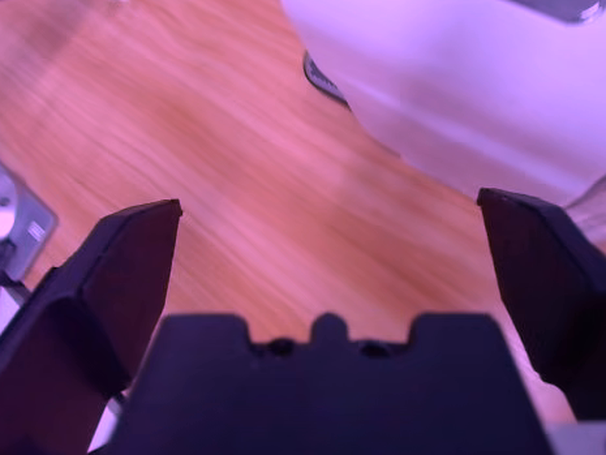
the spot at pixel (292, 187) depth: 40.3 cm
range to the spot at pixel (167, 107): 47.1 cm
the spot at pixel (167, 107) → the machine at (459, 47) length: 38.8 cm
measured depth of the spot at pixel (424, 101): 21.1 cm
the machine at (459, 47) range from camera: 16.4 cm
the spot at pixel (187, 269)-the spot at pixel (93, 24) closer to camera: The spot at pixel (187, 269)
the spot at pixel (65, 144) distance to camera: 52.1 cm
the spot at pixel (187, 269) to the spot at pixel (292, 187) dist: 14.9 cm
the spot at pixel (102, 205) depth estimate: 48.6 cm
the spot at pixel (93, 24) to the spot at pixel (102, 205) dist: 25.3 cm
